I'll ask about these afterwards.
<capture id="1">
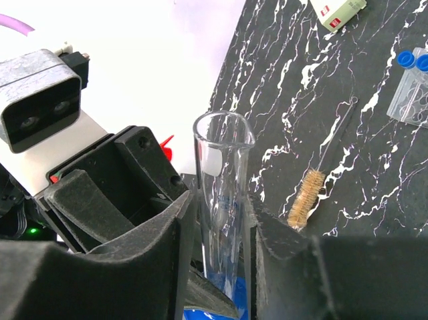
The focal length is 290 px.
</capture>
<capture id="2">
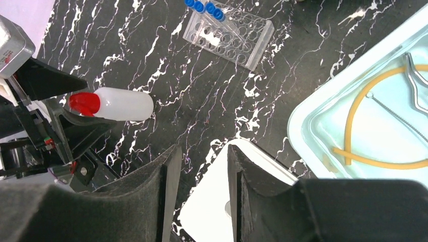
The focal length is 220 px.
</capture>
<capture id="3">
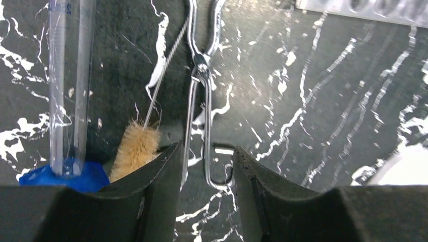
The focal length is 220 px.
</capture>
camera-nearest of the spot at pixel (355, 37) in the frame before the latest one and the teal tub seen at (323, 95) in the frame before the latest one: the teal tub seen at (323, 95) in the frame before the latest one
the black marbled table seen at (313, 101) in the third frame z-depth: 17.7 cm
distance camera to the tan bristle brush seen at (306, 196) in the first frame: 40.5 cm
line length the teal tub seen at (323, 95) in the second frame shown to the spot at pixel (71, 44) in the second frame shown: 59.9 cm
